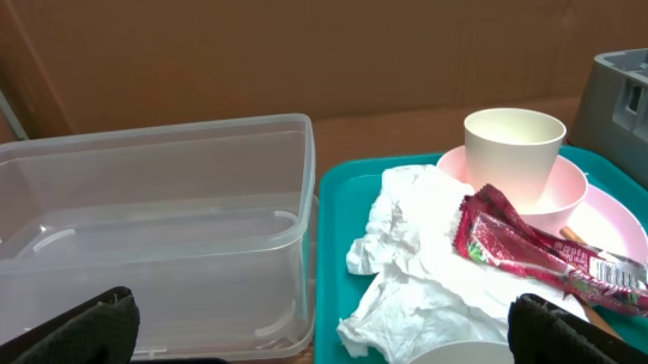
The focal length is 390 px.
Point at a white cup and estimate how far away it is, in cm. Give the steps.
Location: (498, 158)
Edge pixels: (465, 135), (550, 170)
Size in pixels = √((550 − 465)² + (170 − 135)²) = 92 px
Actual size ≈ 7.0 cm
Distance from the camera = focal length × actual size ÷ size in pixels = 390 × 7.0 ÷ 92 = 29.7 cm
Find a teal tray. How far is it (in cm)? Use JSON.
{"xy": [350, 187], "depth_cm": 43.1}
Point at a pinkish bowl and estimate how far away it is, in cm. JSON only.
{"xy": [549, 213], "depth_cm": 28.6}
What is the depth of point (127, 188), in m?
0.401
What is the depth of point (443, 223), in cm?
27.1
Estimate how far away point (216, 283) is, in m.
0.235
